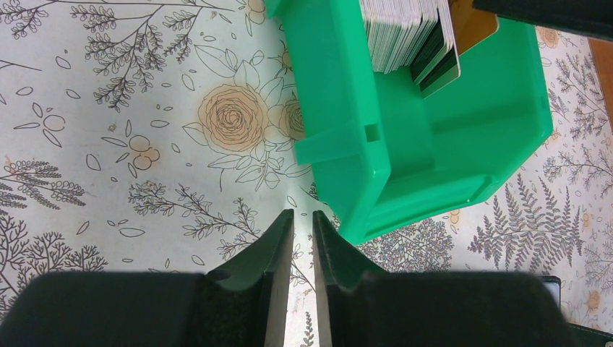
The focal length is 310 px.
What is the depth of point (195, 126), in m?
0.170
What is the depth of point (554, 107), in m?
0.299
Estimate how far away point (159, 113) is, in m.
0.163
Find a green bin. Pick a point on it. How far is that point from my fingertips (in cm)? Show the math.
Where the fingertips would meet: at (303, 216), depth ≈ 14.9 cm
Green bin: at (411, 157), depth ≈ 22.4 cm
Forward = object depth - fingertip depth = 22.4 - 14.9 = 7.5 cm
Right of the fingertips ≈ 7.7 cm
Down from the fingertips ≈ -3.3 cm
Straight-line distance = √(forward² + right² + down²) = √(7.5² + 7.7² + (-3.3)²) = 11.2 cm
